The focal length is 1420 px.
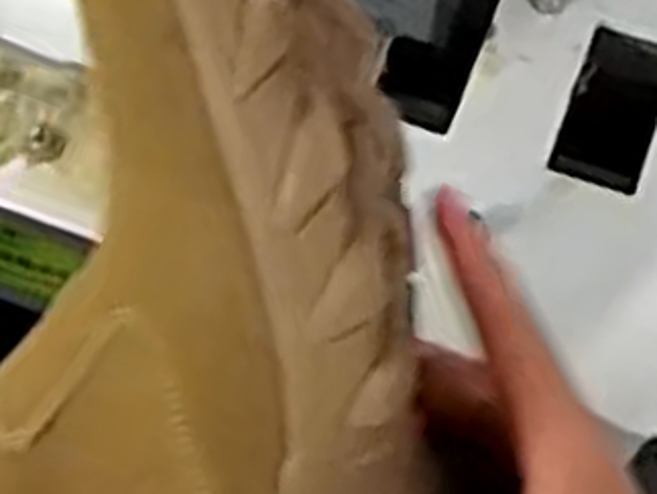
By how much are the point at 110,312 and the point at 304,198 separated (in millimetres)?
76

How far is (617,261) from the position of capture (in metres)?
0.577

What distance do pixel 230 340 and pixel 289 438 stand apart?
2.9 cm

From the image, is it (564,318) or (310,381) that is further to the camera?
(564,318)

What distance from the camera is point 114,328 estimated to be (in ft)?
1.188

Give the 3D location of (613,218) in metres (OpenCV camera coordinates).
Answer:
(0.116, -0.012, 0.583)

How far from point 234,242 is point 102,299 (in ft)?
0.189

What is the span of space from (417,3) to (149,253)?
0.259m

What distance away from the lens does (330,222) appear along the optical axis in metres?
0.316

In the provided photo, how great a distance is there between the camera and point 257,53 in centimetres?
31.2

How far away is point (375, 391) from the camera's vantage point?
13.20 inches

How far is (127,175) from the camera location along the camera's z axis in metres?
0.348

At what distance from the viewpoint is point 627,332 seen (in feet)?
1.852

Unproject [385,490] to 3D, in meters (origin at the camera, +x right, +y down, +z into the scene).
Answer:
(0.014, 0.062, 0.359)

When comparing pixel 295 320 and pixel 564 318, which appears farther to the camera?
pixel 564 318

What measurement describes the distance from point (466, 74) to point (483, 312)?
0.243 m

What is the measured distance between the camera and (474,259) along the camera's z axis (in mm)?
394

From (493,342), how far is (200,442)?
0.087 metres

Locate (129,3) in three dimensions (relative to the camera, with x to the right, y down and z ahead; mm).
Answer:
(-46, -57, 327)

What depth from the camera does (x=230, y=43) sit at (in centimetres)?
31.3
